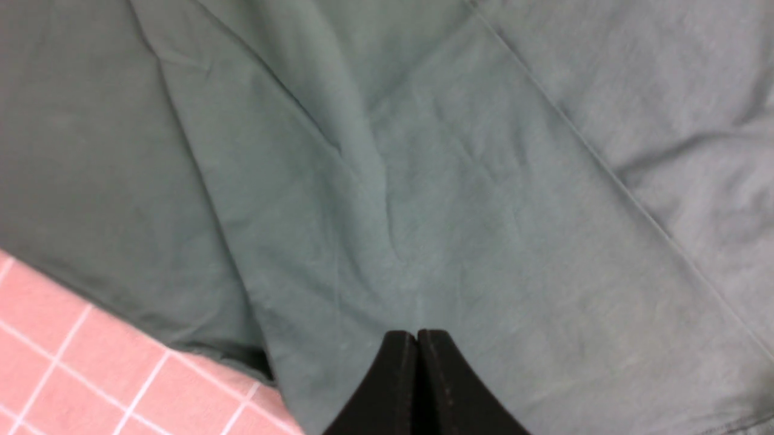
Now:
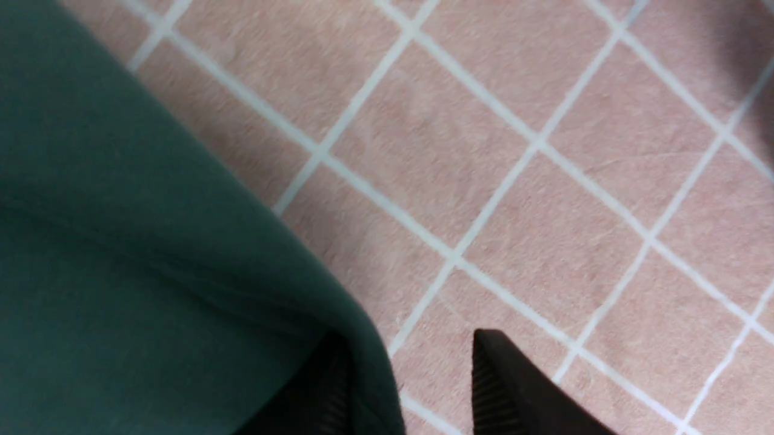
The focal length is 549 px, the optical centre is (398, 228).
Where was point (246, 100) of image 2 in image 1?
out of view
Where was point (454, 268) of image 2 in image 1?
out of view
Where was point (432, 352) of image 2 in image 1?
out of view
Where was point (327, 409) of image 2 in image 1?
on the gripper
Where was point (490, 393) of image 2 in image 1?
on the gripper
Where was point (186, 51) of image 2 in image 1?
out of view
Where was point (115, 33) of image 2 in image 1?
out of view
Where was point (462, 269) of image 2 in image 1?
out of view
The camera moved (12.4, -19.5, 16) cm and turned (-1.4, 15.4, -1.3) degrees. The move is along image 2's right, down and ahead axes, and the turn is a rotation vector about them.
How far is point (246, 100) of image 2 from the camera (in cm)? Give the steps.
Same point in image 1: out of view, so can't triangulate
Depth by eye ≈ 14.2 cm
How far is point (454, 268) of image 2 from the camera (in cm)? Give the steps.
Same point in image 1: out of view, so can't triangulate
Depth by eye ≈ 15.8 cm
